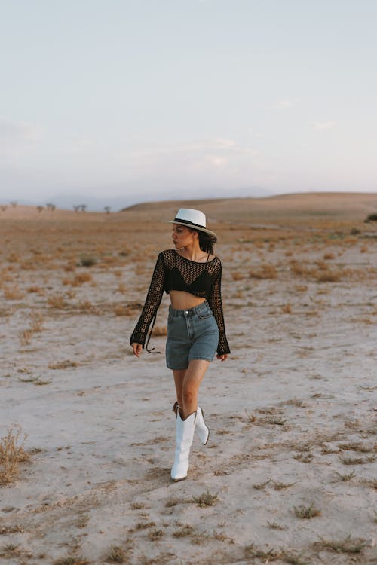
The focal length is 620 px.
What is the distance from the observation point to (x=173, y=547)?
362 cm

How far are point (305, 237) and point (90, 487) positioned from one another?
132 feet

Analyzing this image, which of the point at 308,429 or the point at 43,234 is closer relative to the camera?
the point at 308,429

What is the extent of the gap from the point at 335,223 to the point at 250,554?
7642 cm

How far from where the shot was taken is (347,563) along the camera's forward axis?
3.41 m

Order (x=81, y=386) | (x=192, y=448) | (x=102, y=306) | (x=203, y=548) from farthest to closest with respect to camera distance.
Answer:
1. (x=102, y=306)
2. (x=81, y=386)
3. (x=192, y=448)
4. (x=203, y=548)

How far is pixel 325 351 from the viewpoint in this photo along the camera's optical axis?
927 cm

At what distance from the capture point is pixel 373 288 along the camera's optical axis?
52.1 ft

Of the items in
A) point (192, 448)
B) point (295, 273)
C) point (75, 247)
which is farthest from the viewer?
point (75, 247)

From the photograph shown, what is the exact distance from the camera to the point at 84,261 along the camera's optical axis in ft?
81.6

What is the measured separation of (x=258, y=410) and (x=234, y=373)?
193cm

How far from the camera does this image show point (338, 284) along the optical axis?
17.0 meters

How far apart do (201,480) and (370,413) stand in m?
2.17

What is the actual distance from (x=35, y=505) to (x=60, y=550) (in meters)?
0.74

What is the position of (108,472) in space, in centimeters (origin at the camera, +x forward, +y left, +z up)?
(487, 63, -149)

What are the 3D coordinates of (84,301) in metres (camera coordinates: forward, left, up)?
(15.51, 2.60, -0.48)

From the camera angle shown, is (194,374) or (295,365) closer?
(194,374)

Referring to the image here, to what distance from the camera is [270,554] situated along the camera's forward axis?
3490 millimetres

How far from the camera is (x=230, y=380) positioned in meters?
7.86

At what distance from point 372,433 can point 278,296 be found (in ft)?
33.5

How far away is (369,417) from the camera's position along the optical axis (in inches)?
230

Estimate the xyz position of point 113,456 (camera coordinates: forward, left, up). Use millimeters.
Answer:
(5211, 627, -1459)

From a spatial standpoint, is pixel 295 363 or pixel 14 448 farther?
pixel 295 363
